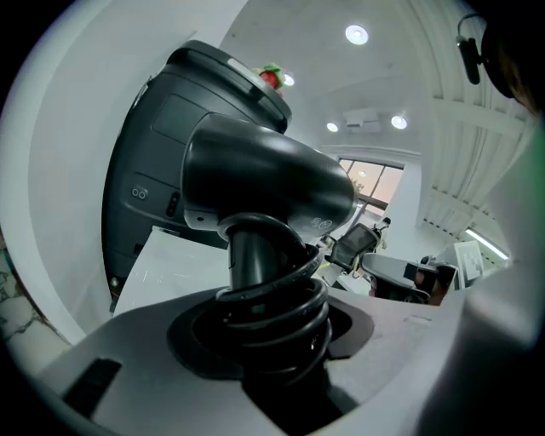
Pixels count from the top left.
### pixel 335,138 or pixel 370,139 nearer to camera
Pixel 370,139

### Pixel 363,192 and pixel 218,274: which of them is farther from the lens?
Pixel 363,192

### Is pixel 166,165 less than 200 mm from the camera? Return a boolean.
False

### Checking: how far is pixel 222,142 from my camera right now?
72 mm

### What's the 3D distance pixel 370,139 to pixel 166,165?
6605 mm

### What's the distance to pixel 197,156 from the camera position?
69 mm

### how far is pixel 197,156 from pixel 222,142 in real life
18 mm

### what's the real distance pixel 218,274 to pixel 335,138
7170 mm

